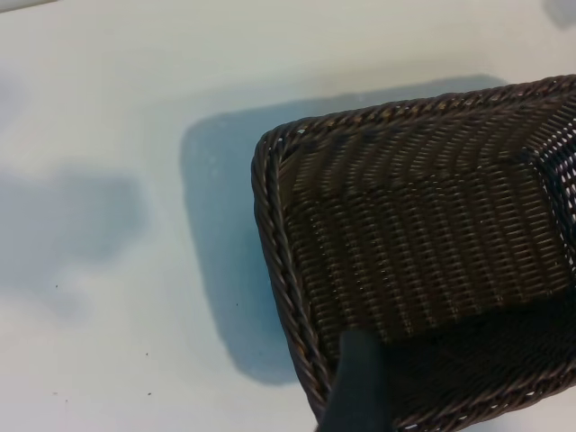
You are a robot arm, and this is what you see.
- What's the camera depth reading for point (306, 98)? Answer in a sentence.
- Seen from the camera, point (306, 98) lies at a depth of 29.6 cm.
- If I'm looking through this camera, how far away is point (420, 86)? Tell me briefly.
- The camera depth at point (420, 86) is 31.8 cm.
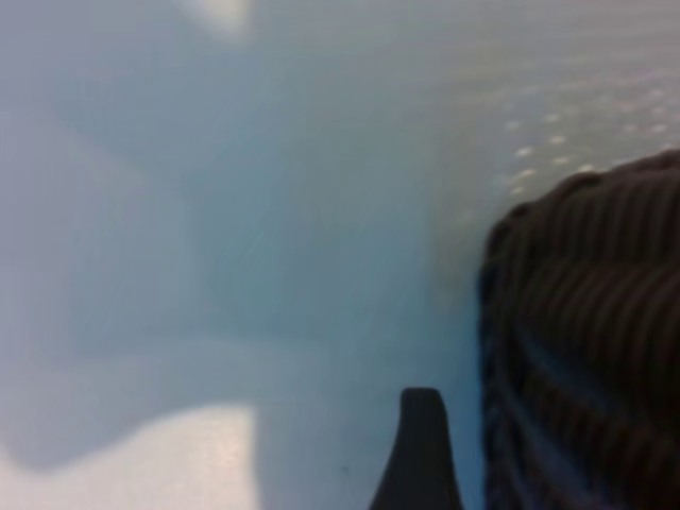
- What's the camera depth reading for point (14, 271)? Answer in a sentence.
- Seen from the camera, point (14, 271) lies at a depth of 10.8 cm.
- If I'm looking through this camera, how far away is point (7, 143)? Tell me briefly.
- The camera depth at point (7, 143) is 10.5 cm.
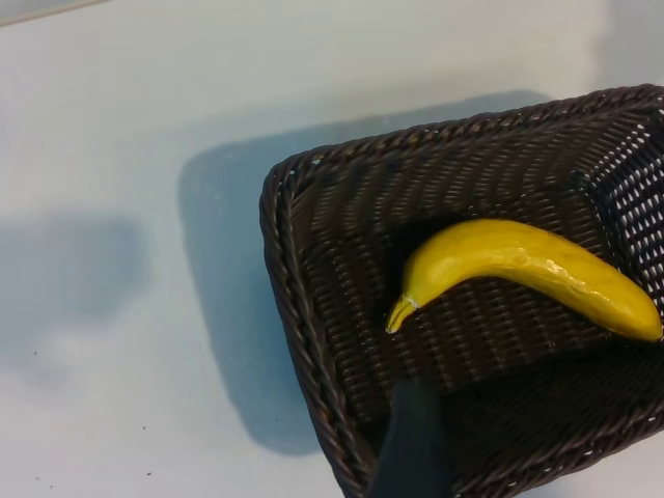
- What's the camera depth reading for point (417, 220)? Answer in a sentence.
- Seen from the camera, point (417, 220) lies at a depth of 28.2 cm.
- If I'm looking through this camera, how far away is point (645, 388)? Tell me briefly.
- The camera depth at point (645, 388) is 25.1 cm.
